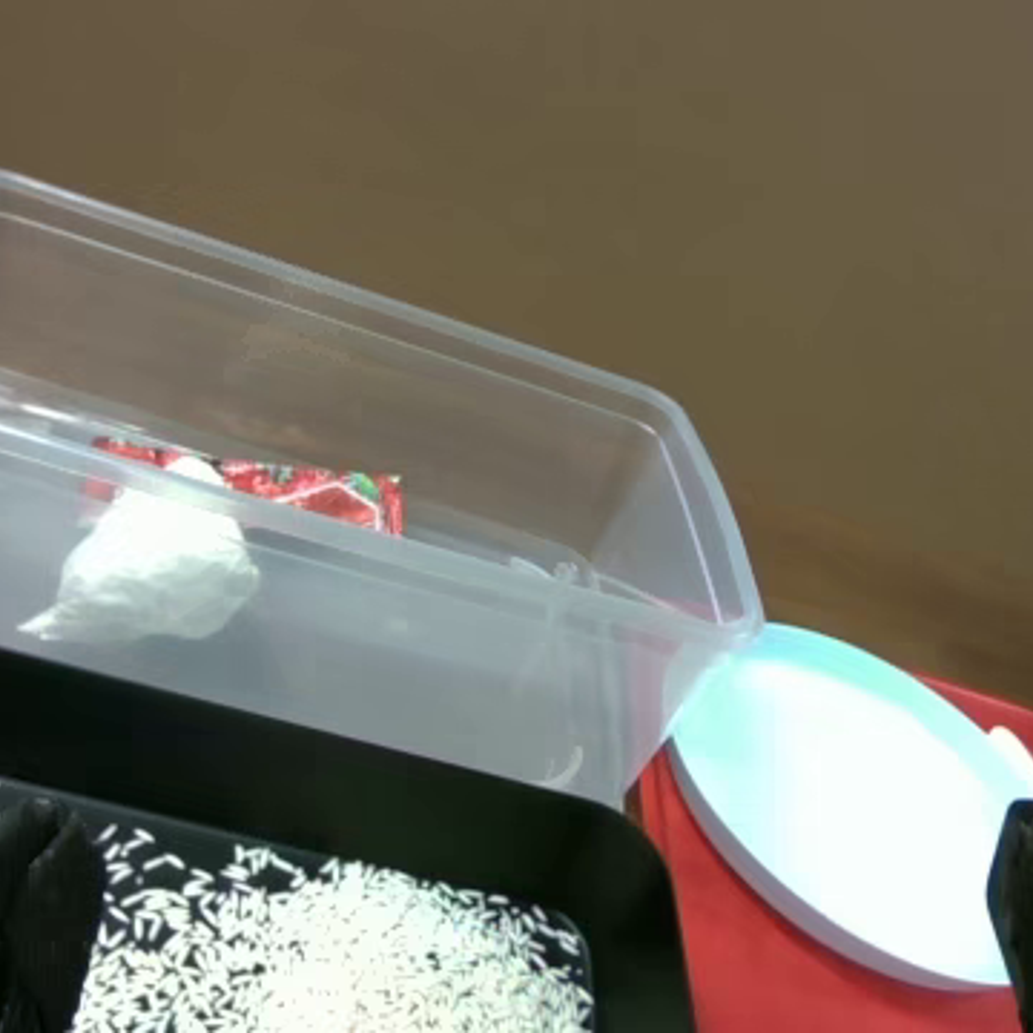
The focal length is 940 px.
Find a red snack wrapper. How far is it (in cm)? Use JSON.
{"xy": [362, 489], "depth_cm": 42.4}
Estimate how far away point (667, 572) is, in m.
0.35
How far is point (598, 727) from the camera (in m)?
0.30
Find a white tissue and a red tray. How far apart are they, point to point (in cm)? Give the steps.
White tissue: pixel (159, 575), depth ≈ 25.7 cm
Red tray: pixel (770, 985), depth ≈ 30.0 cm
Offset in the image plane ≈ 22.5 cm
Depth offset = 30.0 - 25.7 = 4.3 cm
Total distance = sqrt(offset in the image plane^2 + depth offset^2) = sqrt(22.5^2 + 4.3^2) = 22.9 cm
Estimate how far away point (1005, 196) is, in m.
0.56
